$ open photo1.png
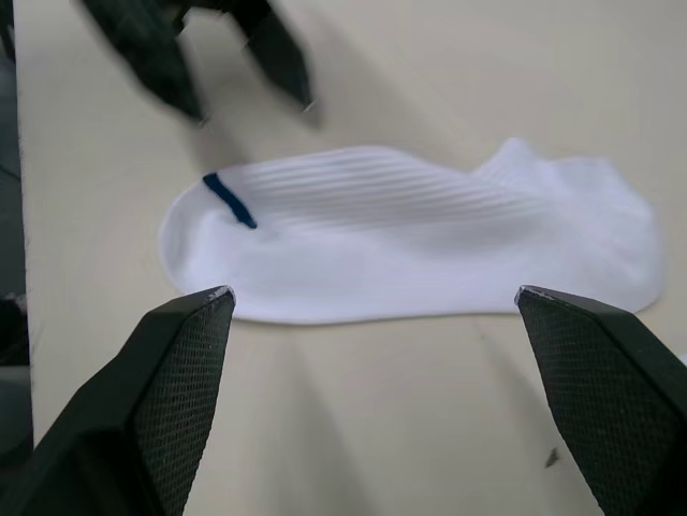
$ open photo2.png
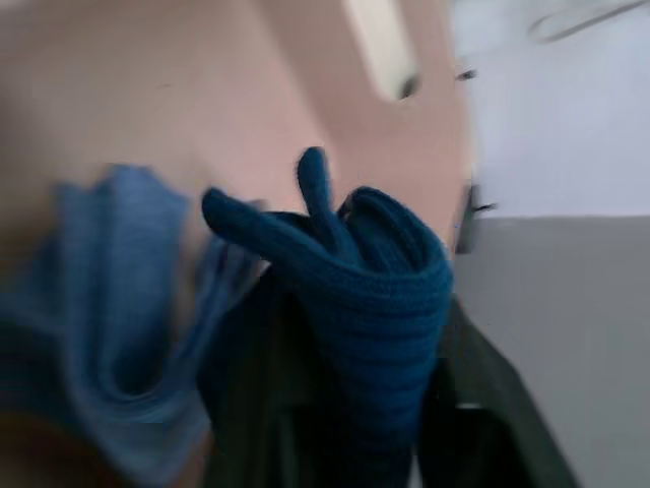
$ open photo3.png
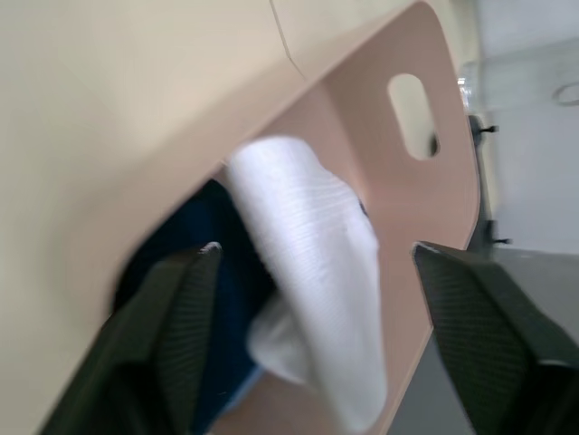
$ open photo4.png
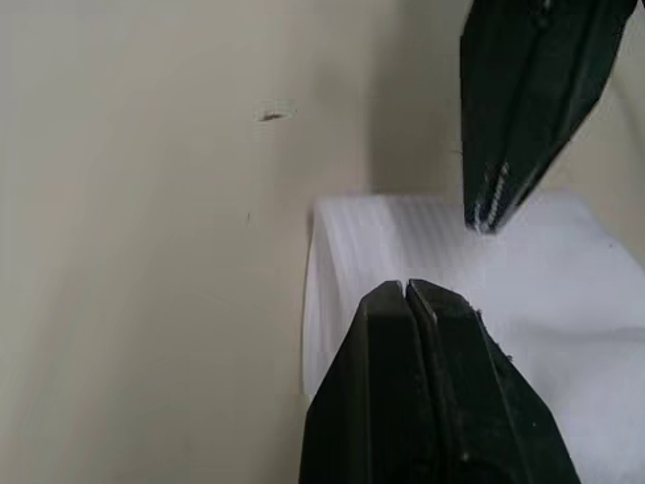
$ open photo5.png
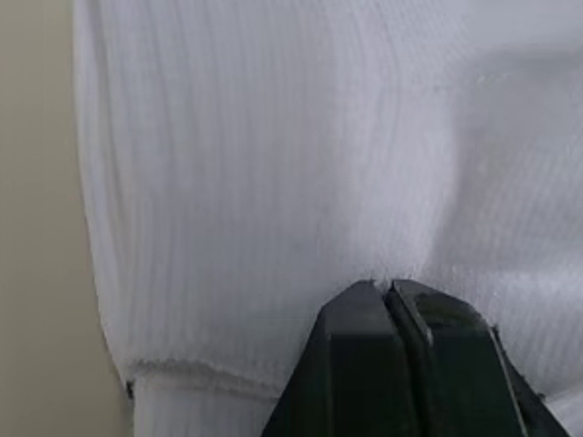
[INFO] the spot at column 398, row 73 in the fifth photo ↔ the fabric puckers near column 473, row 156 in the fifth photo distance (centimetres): 1.6
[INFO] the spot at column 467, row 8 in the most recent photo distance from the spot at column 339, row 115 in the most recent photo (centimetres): 2.9
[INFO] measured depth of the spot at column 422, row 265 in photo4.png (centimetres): 14.2
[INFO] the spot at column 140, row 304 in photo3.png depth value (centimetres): 6.4
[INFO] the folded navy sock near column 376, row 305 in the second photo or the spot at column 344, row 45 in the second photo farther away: spot at column 344, row 45 in the second photo
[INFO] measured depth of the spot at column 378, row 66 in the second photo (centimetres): 28.8
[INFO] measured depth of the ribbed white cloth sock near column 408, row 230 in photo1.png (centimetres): 19.8
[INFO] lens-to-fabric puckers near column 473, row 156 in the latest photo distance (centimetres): 9.9
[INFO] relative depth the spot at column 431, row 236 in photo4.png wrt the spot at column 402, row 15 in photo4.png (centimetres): -9.8
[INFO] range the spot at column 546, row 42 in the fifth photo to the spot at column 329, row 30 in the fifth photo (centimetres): 3.0
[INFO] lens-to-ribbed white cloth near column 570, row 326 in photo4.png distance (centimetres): 13.1
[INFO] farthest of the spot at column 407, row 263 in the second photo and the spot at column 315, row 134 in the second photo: spot at column 315, row 134 in the second photo
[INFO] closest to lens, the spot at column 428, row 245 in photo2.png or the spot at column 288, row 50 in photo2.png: spot at column 428, row 245 in photo2.png
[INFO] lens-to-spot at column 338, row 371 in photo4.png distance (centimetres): 7.1
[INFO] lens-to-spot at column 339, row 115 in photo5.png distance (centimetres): 10.1
